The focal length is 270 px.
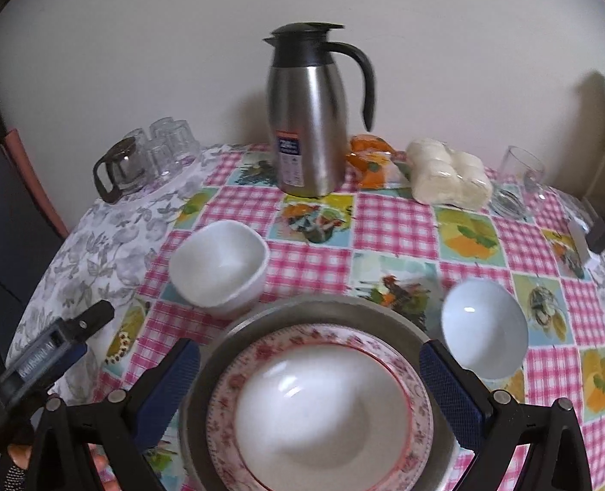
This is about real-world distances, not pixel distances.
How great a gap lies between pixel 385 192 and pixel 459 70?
0.320m

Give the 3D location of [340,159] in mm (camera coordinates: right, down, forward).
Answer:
(62, -140, 410)

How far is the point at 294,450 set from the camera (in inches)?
6.74

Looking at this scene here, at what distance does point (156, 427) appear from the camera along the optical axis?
61mm

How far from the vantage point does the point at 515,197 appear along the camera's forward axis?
1.138 ft

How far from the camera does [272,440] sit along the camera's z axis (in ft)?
0.576

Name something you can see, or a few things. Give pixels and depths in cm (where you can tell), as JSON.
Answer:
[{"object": "steel pan", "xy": [203, 376]}, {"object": "white bowl", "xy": [322, 415], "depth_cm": 18.7}, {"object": "square bowl", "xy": [218, 263], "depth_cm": 34.2}, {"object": "round bowl", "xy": [485, 334], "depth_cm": 23.6}, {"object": "flowered plate", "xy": [425, 411], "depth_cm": 16.5}, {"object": "flask", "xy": [309, 110], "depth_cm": 33.1}]

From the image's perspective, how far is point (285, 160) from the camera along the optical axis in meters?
0.391

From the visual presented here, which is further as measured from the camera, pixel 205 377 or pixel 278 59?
pixel 278 59

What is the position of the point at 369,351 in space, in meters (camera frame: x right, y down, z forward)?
(0.059, 0.092, 0.212)

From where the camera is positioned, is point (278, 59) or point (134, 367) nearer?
point (134, 367)

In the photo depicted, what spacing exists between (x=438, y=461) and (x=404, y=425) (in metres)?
0.063

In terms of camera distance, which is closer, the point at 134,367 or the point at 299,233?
the point at 134,367

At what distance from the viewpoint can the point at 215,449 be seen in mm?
154

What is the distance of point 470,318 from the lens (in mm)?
246

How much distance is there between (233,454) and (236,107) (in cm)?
62.5

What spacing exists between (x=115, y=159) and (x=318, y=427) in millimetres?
600

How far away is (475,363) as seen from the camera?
0.221m
